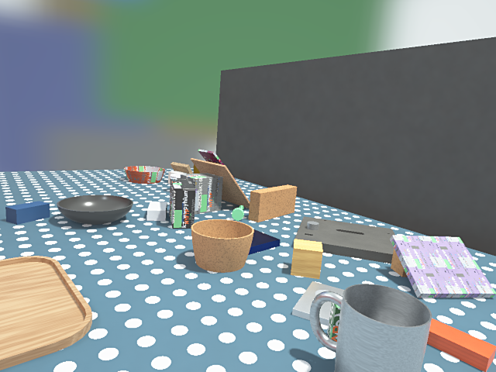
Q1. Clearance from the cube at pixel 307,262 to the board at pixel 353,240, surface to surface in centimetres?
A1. 7.5

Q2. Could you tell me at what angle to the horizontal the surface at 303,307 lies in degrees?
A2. 1

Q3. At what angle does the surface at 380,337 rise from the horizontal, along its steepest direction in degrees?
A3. 90

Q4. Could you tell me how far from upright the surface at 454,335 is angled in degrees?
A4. 90

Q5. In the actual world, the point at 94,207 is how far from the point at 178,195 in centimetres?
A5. 22.0

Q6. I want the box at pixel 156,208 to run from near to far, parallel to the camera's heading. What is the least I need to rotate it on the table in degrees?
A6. 11

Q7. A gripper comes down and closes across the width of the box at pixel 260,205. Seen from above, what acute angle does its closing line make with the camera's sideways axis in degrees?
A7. 39

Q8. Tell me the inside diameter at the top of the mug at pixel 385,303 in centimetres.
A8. 7.0

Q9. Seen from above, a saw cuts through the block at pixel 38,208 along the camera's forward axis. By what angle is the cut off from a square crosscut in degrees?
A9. 65

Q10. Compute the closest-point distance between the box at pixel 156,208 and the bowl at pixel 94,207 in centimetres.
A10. 3.2

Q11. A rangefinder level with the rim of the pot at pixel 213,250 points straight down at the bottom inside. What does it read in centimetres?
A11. 5.3

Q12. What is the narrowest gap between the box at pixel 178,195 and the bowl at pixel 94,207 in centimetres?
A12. 8.0

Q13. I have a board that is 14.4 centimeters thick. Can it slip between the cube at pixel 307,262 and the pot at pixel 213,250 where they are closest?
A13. no

